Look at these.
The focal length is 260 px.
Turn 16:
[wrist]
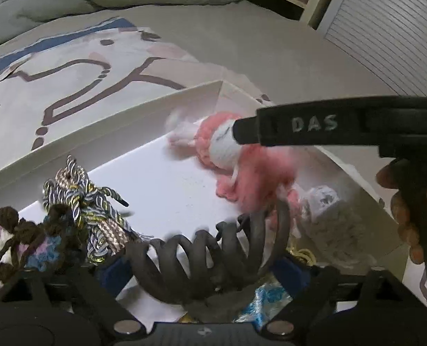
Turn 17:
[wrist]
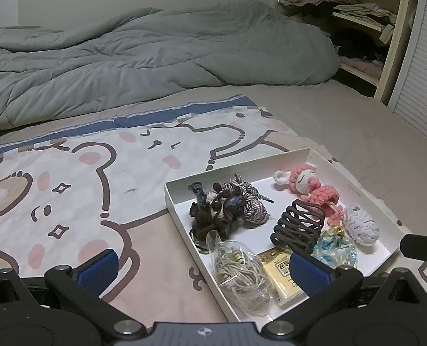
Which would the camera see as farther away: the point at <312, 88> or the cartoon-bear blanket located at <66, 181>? the point at <312, 88>
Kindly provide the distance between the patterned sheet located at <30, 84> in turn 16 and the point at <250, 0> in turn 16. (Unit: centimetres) around 98.7 cm
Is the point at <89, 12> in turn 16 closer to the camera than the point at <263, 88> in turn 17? yes
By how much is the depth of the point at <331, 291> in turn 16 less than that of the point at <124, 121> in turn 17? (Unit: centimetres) 54.7 cm
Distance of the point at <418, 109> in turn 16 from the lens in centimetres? around 8.1 cm
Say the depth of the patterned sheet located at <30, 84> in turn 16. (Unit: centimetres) around 26.5 cm
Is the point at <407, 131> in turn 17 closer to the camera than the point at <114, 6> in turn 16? no
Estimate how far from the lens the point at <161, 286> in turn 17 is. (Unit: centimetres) around 29.9 cm
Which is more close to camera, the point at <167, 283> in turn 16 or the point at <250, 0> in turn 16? the point at <167, 283> in turn 16
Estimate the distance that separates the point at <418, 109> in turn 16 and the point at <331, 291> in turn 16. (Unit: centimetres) around 8.3 cm
